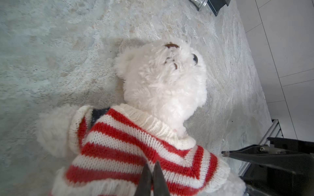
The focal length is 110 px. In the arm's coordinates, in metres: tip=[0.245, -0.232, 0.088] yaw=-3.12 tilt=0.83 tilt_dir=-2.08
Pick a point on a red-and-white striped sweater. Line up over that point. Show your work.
Red-and-white striped sweater: pixel (129, 140)
Spot straight below the gripper: (123, 152)
Gap right in the image ≈ -0.017 m (as if seen from straight overhead; perspective puts the point's pixel right of the landing spot)
Gap up in the image ≈ 0.020 m
Image right, in the arm's axes = (cos(yaw), sin(yaw)) = (cos(-3.12), sin(-3.12)) = (-1.000, -0.022)
Image up, in the arm's axes = (-sin(yaw), cos(yaw)) = (0.022, -1.000)
Move = gap right × image right + gap up × image up = -0.017 × (-1.000, -0.022) + 0.020 × (0.022, -1.000) = (0.017, -0.020) m
Goal = tip + move = (0.245, -0.232) + (0.017, -0.020) = (0.262, -0.252) m
Length of the move = √(0.017² + (-0.020)²) = 0.026 m
Already lined up (within 0.02 m)? 0.026 ≥ 0.02, so no
